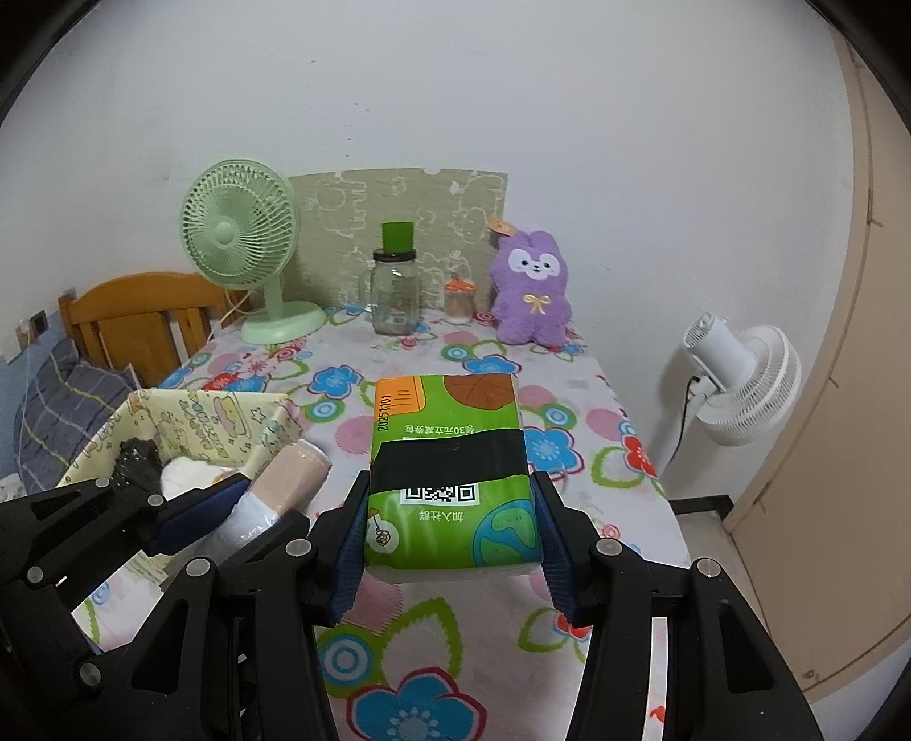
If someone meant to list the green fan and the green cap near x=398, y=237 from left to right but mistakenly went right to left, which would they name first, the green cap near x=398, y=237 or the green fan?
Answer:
the green cap
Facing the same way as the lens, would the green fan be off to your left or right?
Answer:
left
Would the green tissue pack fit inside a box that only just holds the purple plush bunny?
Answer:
yes
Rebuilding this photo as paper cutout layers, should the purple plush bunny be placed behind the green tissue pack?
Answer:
yes
